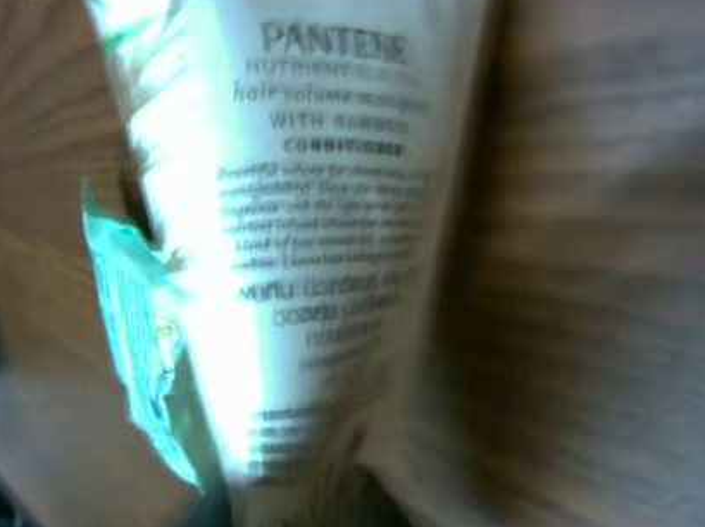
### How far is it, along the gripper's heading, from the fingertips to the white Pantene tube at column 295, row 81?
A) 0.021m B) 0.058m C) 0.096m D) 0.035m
A) 0.021m

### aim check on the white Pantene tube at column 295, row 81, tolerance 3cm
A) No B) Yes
A) No

